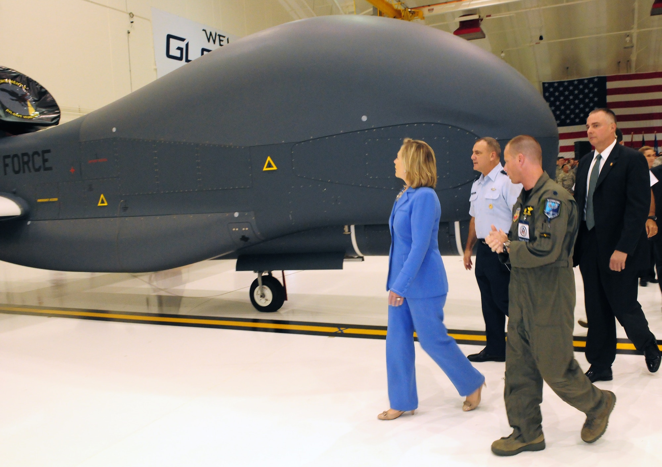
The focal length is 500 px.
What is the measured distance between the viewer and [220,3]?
46.9 feet

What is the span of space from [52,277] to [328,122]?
24.1 feet

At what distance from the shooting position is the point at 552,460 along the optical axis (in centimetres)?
245

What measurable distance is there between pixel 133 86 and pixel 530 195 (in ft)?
37.0

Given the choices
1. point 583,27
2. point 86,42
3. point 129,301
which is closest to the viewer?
point 129,301

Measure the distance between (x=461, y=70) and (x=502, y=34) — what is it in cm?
1720

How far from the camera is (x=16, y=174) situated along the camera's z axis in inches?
250

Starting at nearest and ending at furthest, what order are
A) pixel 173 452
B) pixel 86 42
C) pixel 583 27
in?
pixel 173 452 < pixel 86 42 < pixel 583 27

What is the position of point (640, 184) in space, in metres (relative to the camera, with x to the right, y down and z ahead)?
(1.97, -0.31, 3.17)

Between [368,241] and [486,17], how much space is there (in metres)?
14.3

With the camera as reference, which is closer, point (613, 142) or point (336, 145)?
point (613, 142)

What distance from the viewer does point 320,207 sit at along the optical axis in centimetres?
463

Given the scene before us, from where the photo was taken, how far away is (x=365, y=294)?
249 inches

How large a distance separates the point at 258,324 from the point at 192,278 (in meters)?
3.37

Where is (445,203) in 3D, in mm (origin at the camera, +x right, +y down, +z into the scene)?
(995, -261, 4332)

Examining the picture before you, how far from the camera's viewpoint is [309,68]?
452cm

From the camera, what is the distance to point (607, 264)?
3266 millimetres

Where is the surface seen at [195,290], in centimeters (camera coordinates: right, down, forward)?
(-196, 82, 724)

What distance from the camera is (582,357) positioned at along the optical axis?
3.89 metres

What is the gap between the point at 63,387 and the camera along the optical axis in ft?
12.6

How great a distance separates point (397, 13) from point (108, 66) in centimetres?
850

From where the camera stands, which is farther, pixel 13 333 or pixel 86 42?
pixel 86 42
